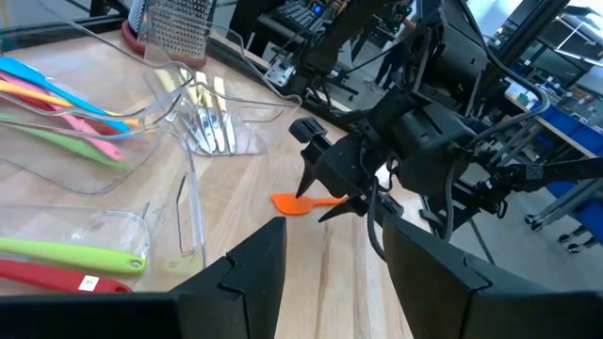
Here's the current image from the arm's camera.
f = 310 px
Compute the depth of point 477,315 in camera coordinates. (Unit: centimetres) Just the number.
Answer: 5.6
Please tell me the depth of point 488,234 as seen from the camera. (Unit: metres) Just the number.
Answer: 2.662
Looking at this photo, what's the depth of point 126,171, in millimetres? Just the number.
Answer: 347
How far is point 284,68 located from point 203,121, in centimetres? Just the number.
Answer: 38.1
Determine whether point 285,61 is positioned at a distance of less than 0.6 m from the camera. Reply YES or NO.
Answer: NO
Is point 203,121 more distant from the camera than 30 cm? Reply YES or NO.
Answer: YES
